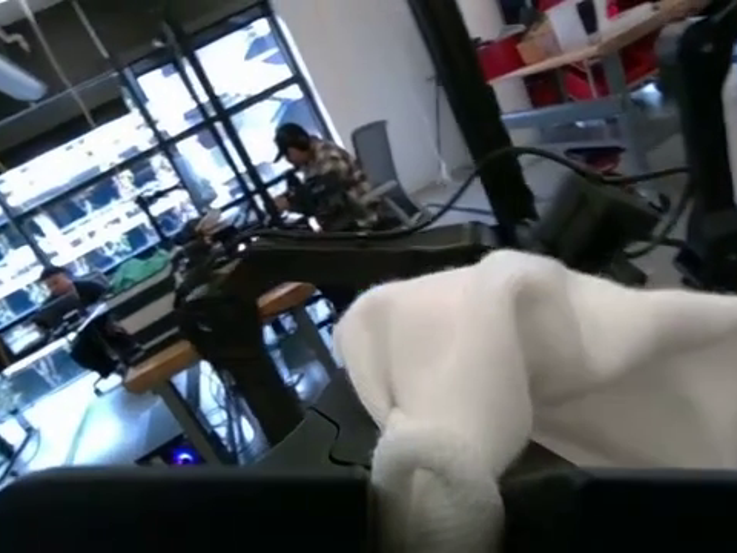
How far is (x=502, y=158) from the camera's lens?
1.601ft

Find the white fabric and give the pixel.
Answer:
(564, 369)

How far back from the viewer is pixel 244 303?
1.557 feet

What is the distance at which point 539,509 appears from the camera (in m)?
0.039

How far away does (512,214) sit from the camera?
0.498 m

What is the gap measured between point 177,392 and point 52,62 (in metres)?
2.908

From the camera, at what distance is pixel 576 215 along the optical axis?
399mm

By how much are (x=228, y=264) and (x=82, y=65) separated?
12.419 ft

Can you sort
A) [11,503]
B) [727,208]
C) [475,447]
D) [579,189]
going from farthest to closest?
1. [727,208]
2. [579,189]
3. [475,447]
4. [11,503]

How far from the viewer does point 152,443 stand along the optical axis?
1.949 meters

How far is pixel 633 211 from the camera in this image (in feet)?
1.278

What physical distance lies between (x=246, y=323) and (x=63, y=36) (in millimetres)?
3897

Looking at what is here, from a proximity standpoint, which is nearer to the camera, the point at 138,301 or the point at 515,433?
the point at 515,433

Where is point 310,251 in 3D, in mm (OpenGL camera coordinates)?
(-54, 23, -457)

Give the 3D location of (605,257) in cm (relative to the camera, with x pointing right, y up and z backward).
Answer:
(18.6, 1.5, -40.2)

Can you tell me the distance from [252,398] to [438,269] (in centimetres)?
24.3

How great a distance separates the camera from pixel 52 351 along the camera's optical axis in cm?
365.5
